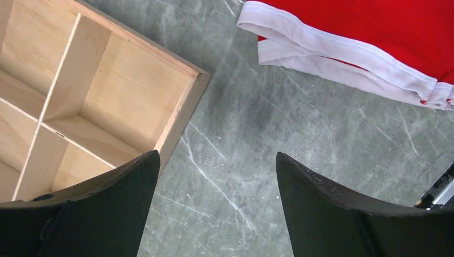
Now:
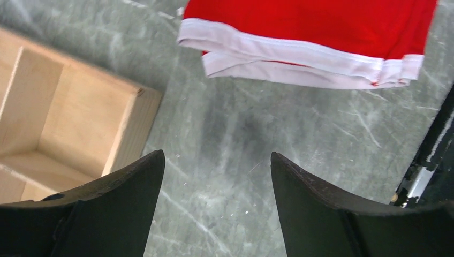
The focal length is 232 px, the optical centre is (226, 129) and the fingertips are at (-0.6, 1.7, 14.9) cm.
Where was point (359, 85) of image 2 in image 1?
[408, 99]
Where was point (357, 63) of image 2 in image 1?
[413, 79]
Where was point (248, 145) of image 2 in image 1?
[290, 137]
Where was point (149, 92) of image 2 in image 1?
[204, 76]
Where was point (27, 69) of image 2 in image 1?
[81, 36]
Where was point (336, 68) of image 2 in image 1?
[393, 79]
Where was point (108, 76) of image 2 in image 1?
[168, 56]
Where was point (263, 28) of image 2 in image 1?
[328, 24]
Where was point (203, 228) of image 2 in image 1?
[233, 206]
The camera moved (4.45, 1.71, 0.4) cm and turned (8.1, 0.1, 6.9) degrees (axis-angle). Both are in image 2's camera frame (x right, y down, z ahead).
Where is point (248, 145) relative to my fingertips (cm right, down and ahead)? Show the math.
Match in image 1: (290, 137)
Lens distortion: small
Corrected for the turn = (290, 137) rotated by (-8.1, -0.1, -6.9) degrees = (293, 162)
Disparity in x = 293 − 248 = 45 px
Pixels from centre = 293 − 226 = 67 px
Depth = (focal length × move right − pixels from centre × move ahead) / disparity = (232 × 4.45 − 67 × 0.4) / 45 = (1032.4 − 26.8) / 45 = 1005.6 / 45 = 22.3 cm
Right of the camera = (x − centre x) × depth / focal length = (248 − 226) × 22.3 / 232 = 2.1 cm
Down from the camera = (y − centre y) × depth / focal length = (145 − 129) × 22.3 / 232 = 1.5 cm
Offset = (right, down, depth) − fingertips = (2.1, 1.5, 22.3) − (-0.6, 1.7, 14.9) = (2.7, -0.2, 7.4) cm
Between the fingers? no
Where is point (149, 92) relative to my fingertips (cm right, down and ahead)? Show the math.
Match in image 1: (204, 76)
Lens distortion: small
Corrected for the turn = (204, 76) rotated by (-8.1, -0.1, -6.9) degrees = (200, 113)
Disparity in x = 200 − 149 = 51 px
Pixels from centre = 200 − 226 = -26 px
Depth = (focal length × move right − pixels from centre × move ahead) / disparity = (232 × 4.45 − (-26) × 0.4) / 51 = (1032.4 − (-10.4)) / 51 = 1042.8 / 51 = 20.4 cm
Right of the camera = (x − centre x) × depth / focal length = (149 − 226) × 20.4 / 232 = -6.8 cm
Down from the camera = (y − centre y) × depth / focal length = (92 − 129) × 20.4 / 232 = -3.3 cm
Offset = (right, down, depth) − fingertips = (-6.8, -3.3, 20.4) − (-0.6, 1.7, 14.9) = (-6.2, -5.0, 5.5) cm
Between the fingers? no
